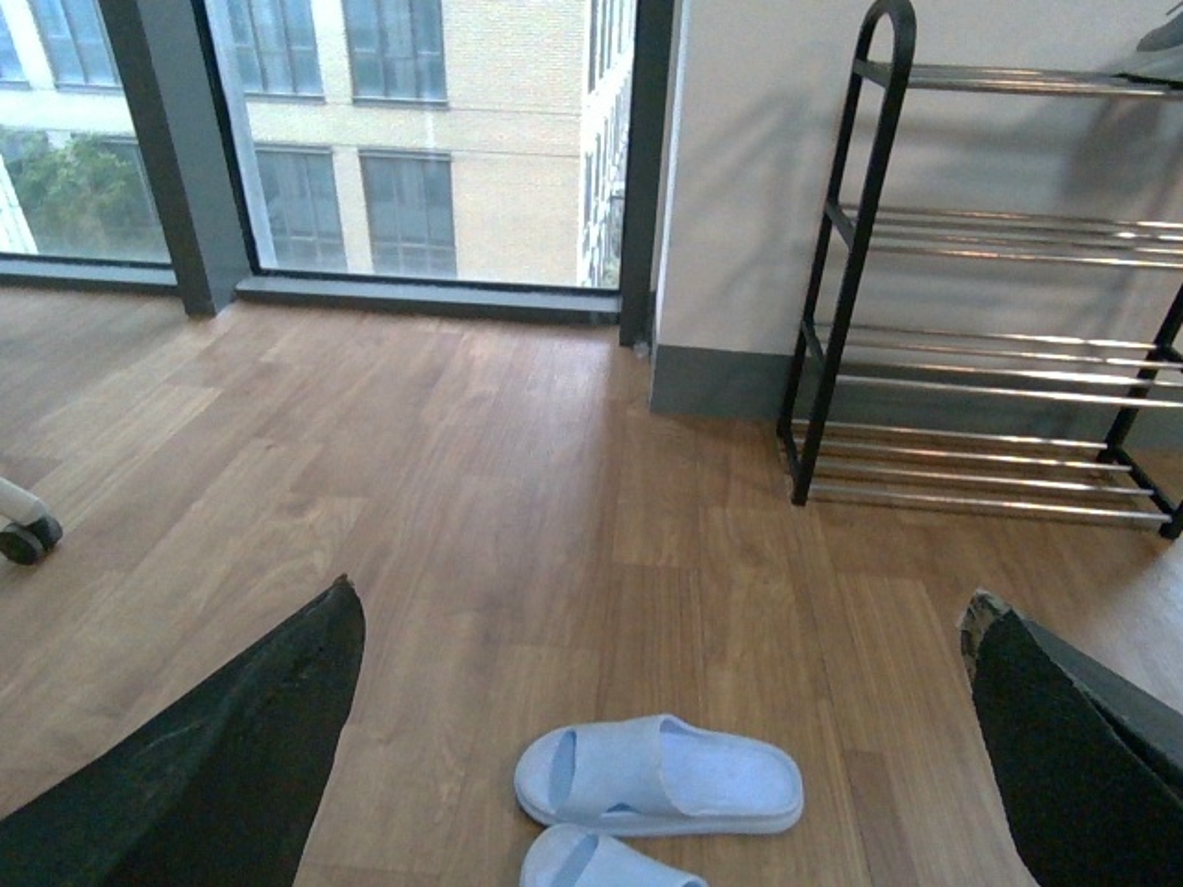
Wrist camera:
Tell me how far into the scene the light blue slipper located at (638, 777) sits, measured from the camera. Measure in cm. 58.0 cm.
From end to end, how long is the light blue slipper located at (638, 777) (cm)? My estimate is 23.1 cm.
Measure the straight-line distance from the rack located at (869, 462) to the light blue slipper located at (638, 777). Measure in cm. approx 63.3 cm
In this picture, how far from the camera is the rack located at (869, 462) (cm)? 104.4 cm, roughly.
